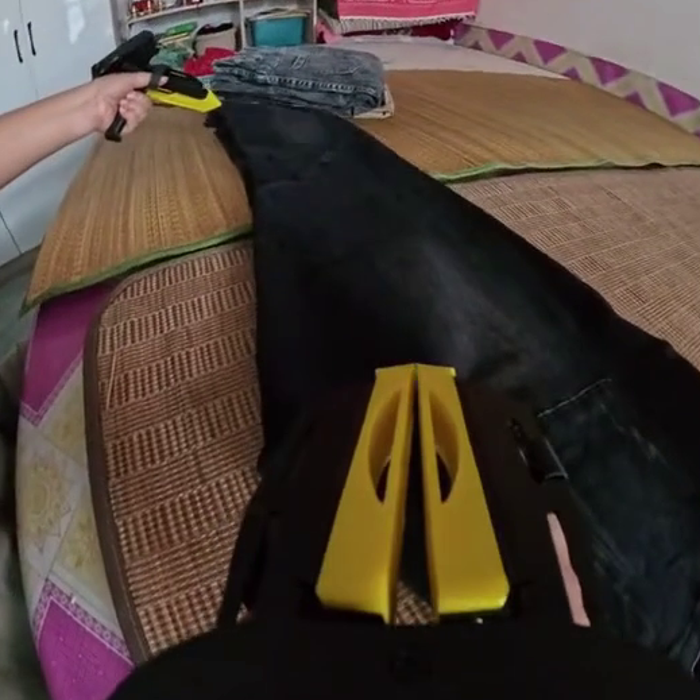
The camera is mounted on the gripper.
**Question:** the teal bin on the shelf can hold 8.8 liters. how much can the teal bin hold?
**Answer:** the teal bin can hold 8.8 liters.

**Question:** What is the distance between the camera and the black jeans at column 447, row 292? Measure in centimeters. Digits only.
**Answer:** 47.7

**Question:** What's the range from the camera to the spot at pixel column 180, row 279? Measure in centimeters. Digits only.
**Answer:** 55.8

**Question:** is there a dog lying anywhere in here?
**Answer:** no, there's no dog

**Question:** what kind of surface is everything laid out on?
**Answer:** it's all on a bed-like surface covered with woven straw mats.

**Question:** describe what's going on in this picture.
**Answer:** a hand holding a black and yellow gripper is at the far end of some dark pants spread over woven mats, with another yellow-jawed gripper in the foreground and folded denim behind.

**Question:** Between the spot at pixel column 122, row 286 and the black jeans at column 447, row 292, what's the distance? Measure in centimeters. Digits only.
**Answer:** 48.7

